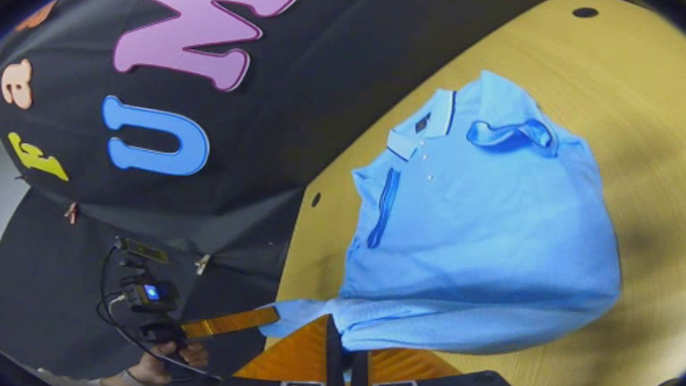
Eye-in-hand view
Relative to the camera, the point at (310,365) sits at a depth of 8.9 centimeters.
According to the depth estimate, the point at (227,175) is 75.4 centimeters from the camera.
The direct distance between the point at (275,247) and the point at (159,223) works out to 43.2 centimeters.
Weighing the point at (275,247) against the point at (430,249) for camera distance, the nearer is the point at (430,249).
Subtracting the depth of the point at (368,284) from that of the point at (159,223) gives 45.7 centimeters.
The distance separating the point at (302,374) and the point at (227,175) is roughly 75.2 centimeters.
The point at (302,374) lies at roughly 8.1 centimeters from the camera.
